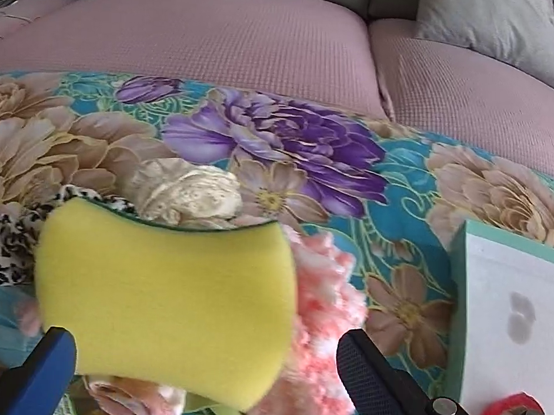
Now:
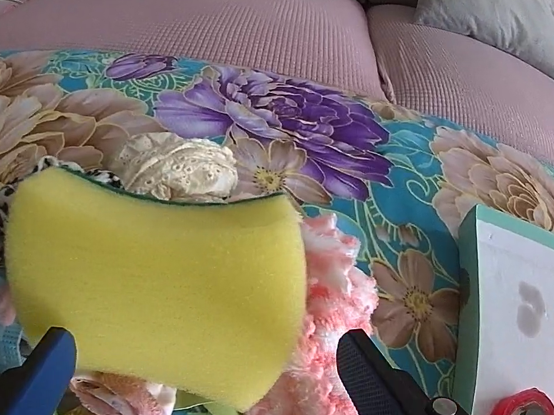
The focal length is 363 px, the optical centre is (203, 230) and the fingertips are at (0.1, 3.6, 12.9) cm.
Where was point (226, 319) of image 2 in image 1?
[228, 330]
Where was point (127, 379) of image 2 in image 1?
[142, 383]
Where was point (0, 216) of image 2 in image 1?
[27, 239]
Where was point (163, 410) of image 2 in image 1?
[174, 410]
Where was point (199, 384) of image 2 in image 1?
[202, 387]
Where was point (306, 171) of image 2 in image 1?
[306, 192]
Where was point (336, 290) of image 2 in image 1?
[328, 304]
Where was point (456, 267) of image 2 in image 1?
[447, 280]
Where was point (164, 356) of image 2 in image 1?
[176, 362]
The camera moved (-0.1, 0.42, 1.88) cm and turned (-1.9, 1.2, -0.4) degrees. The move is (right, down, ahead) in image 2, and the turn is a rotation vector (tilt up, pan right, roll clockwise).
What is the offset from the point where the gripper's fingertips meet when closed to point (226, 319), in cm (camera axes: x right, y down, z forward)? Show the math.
Match in image 1: (228, 330)
Lens distortion: small
Without the rotation = (228, 330) rotated by (1.9, -1.2, 0.4) degrees = (220, 317)
Parallax in x = 220 - 226 = -6 px, too small to triangulate
Estimated depth ≈ 10.5 cm
Right of the camera = (x - centre x) × depth / focal length = (226 - 203) × 10.5 / 363 = 0.7 cm
Down from the camera = (y - centre y) × depth / focal length = (319 - 230) × 10.5 / 363 = 2.6 cm
Offset = (right, down, depth) - fingertips = (0.7, 2.6, 10.5) - (0.1, 3.6, 12.9) = (0.6, -1.0, -2.4) cm
Would the fingertips close on that exact spot? maybe
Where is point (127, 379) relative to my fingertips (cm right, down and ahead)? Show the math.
Match in image 1: (142, 383)
Lens distortion: too large to triangulate
Estimated depth ≈ 13.3 cm
Right of the camera ≈ -3.0 cm
Down from the camera ≈ 5.9 cm
Offset = (right, down, depth) - fingertips = (-3.0, 5.9, 13.3) - (0.1, 3.6, 12.9) = (-3.1, 2.3, 0.4) cm
Would the fingertips close on that exact spot? no
